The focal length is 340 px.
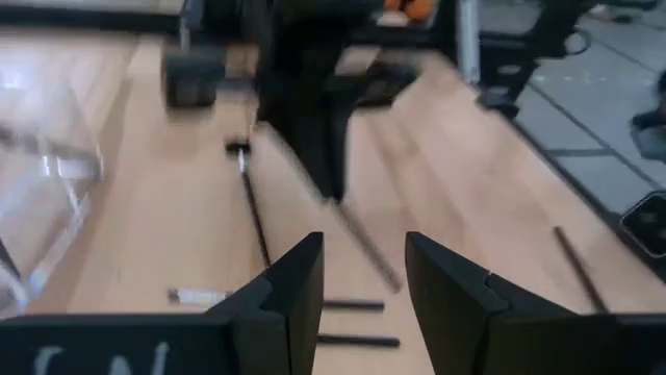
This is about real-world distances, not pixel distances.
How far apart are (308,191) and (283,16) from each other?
5.74 inches

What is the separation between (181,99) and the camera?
20.7 cm

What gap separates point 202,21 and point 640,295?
591mm

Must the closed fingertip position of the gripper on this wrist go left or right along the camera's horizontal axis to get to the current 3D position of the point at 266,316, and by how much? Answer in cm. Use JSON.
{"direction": "left", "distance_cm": 2.2}

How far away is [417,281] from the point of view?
0.307 feet

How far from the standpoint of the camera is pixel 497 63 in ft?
2.026

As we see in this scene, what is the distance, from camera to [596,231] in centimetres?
31.6

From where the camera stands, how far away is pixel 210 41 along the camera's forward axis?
0.487m

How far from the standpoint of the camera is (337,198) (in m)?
0.221

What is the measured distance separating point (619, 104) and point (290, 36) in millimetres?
3229

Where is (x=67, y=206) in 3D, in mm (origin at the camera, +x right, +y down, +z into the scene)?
(-205, 12, 255)

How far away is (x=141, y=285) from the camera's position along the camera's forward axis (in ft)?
0.718

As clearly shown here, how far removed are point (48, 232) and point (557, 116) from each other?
2.748 meters

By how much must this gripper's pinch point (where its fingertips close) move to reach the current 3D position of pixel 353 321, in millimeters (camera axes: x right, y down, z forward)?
(1, 67, 112)

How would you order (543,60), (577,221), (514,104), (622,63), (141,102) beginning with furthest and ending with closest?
(622,63) > (543,60) > (514,104) > (141,102) > (577,221)

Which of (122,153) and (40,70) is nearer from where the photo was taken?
(122,153)

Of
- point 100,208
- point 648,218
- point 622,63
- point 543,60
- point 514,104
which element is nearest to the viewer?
point 100,208

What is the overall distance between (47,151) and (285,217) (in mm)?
220

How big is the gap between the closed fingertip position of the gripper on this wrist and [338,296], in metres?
0.135

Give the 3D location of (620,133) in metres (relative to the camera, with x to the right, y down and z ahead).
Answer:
(1.885, -0.375, 2.203)

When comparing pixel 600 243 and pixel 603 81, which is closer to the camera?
pixel 600 243

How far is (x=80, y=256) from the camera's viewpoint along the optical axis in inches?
8.95

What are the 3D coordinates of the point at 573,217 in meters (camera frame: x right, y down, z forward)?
(0.233, 0.026, 0.327)

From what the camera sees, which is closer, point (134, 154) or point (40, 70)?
point (134, 154)

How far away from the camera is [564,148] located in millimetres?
2011

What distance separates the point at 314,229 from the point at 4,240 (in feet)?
0.703

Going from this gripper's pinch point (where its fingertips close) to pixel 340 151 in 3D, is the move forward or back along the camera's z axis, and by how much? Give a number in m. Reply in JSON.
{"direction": "forward", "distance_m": 0.112}
